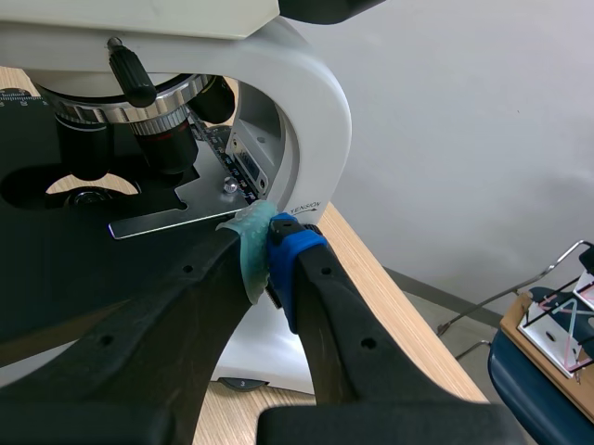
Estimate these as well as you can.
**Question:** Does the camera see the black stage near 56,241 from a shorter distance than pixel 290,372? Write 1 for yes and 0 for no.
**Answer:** 1

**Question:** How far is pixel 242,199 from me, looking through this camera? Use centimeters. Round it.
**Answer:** 21 centimeters.

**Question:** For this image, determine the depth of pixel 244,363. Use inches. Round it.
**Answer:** 11 inches.

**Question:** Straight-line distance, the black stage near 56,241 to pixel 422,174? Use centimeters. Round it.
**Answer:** 114 centimeters.

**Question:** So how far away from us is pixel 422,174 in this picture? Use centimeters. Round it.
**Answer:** 117 centimeters.

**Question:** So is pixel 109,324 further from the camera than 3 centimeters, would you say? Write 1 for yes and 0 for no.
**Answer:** 1

